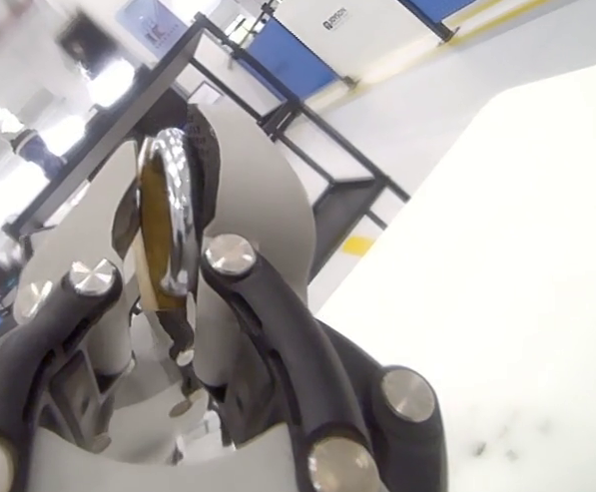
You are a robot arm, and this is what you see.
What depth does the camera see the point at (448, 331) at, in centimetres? That's 47.3 cm.
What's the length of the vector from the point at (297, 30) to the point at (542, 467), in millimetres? My estimate is 4218 mm.
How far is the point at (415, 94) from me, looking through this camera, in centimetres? That's 316.8 cm.
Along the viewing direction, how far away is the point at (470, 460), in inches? The point at (470, 460) sits about 14.6 in away.
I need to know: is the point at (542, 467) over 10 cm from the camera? yes
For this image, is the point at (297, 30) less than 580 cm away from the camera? yes
